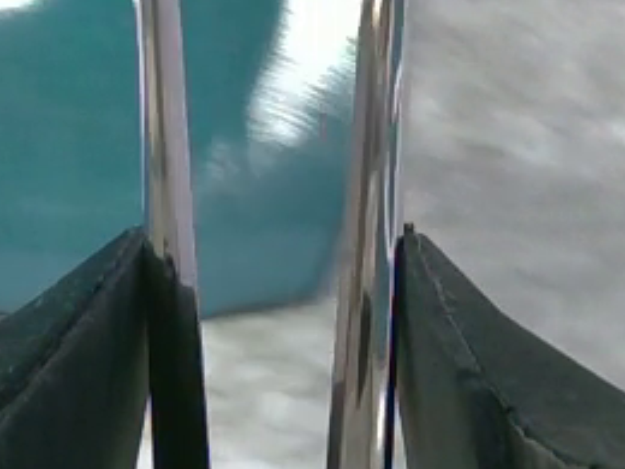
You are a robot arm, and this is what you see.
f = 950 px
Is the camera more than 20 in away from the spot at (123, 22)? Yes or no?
No
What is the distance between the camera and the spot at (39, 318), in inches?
4.2 in
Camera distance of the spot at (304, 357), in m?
0.305 m
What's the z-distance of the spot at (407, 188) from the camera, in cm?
30.3 cm
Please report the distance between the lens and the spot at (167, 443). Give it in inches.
5.3 in
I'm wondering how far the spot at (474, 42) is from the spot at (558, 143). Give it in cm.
4.4 cm
